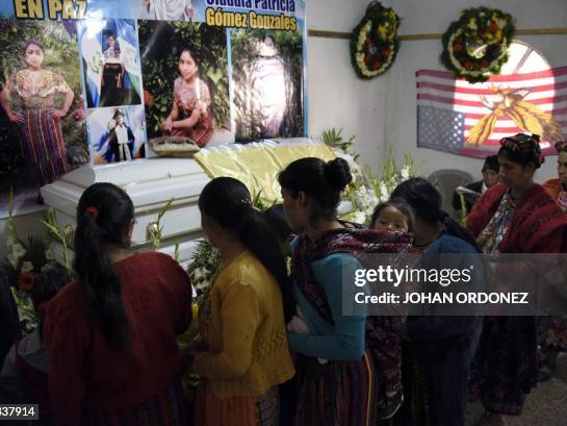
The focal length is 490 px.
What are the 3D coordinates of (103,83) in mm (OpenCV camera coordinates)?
(-1029, -737, 2808)

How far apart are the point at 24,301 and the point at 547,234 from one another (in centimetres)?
228

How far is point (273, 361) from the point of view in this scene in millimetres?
1300

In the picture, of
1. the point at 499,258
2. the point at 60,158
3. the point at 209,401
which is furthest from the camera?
the point at 60,158

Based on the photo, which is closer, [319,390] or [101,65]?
[319,390]

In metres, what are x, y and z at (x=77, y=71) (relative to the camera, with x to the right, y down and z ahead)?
(-1.13, -0.77, 2.69)

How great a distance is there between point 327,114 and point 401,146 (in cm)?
118

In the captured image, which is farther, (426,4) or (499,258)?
(426,4)

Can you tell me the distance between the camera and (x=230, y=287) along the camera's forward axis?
1.18 metres

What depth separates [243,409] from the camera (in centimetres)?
128

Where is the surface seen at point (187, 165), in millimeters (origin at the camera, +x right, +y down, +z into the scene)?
(-538, -269, 2762)

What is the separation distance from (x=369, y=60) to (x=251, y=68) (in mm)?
1496

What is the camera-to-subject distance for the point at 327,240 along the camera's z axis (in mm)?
1297

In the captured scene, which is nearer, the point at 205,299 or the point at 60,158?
the point at 205,299

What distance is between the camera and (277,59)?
12.4ft

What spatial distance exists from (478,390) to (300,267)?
1.38 m

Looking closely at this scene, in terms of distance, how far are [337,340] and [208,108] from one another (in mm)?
2441

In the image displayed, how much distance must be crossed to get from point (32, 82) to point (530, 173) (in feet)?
7.97

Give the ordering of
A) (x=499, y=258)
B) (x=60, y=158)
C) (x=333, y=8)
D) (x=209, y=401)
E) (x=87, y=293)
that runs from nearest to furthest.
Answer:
(x=87, y=293) → (x=209, y=401) → (x=499, y=258) → (x=60, y=158) → (x=333, y=8)

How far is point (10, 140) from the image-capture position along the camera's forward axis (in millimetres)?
2497

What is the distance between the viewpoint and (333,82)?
4397mm

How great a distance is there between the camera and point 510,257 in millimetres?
2042

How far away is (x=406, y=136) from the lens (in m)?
5.13
